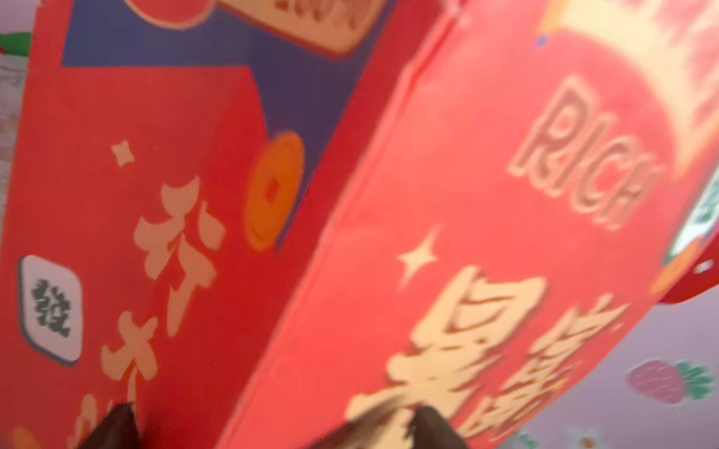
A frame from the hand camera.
Q1. How far away does pixel [214, 56] sit from the point where this was shot?
A1. 2.7 inches

Q2. How far away does pixel [687, 109] sit from the point where this was shot?
A2. 3.7 inches

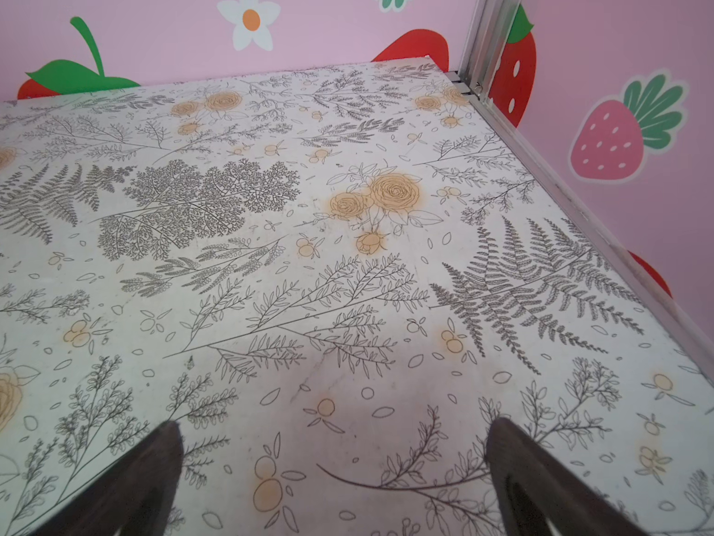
Q3. How far away does pixel [199, 385] sit from the point where this was shot?
A3. 6.4 inches

Q4. How far away does pixel [442, 462] sit from the point where this was shot?
A4. 5.9 inches

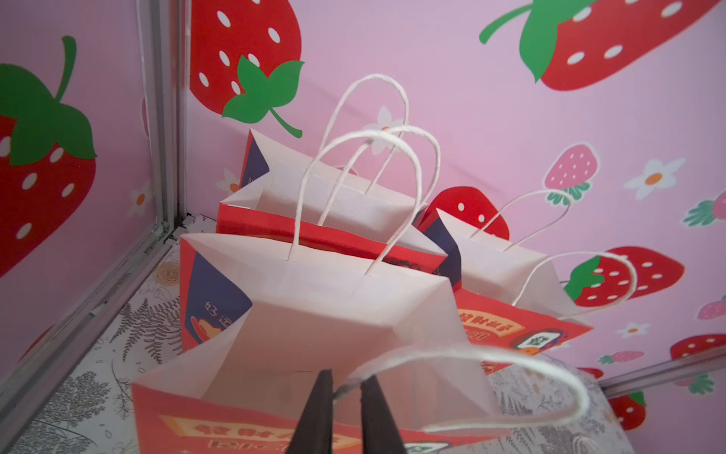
Q5. How far away does pixel [475, 104] sit from the point where this was shot?
A5. 12.4 inches

Q6. How far away does pixel [553, 53] sit from the point where this was shot?
A6. 11.0 inches

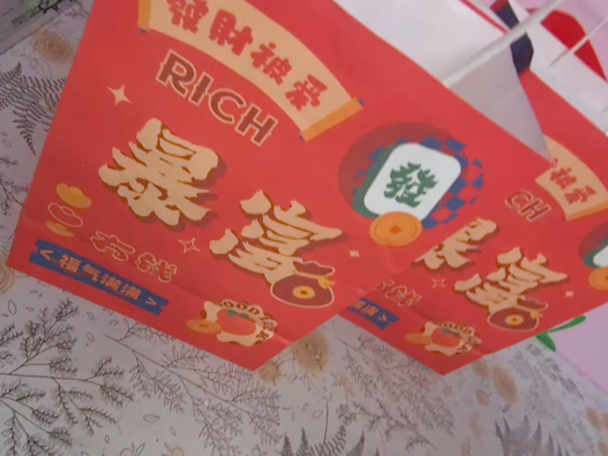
Q7. How far away does pixel [598, 320] sit from the point where this was shot?
A7. 27.0 inches

Q8. How far away does pixel [329, 337] sit from the point where this was shot?
A8. 18.4 inches

